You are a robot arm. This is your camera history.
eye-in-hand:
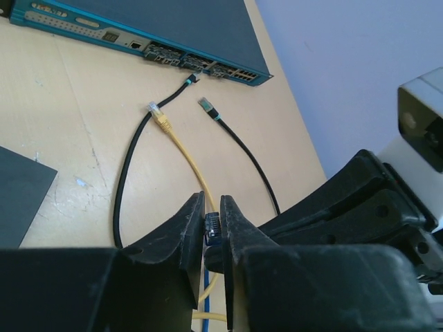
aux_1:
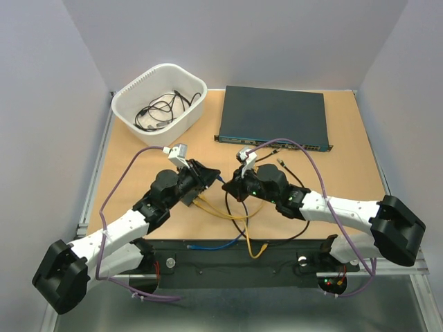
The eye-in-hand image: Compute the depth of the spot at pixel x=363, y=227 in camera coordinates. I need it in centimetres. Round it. 15
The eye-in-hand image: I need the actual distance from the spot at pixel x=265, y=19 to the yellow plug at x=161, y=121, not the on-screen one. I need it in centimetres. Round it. 60
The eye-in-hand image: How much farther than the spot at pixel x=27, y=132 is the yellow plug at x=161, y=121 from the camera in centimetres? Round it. 11
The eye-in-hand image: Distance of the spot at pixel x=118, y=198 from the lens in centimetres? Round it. 29
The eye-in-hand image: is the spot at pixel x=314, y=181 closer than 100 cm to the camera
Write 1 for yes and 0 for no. 1
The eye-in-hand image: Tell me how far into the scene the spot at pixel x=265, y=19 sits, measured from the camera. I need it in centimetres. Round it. 78
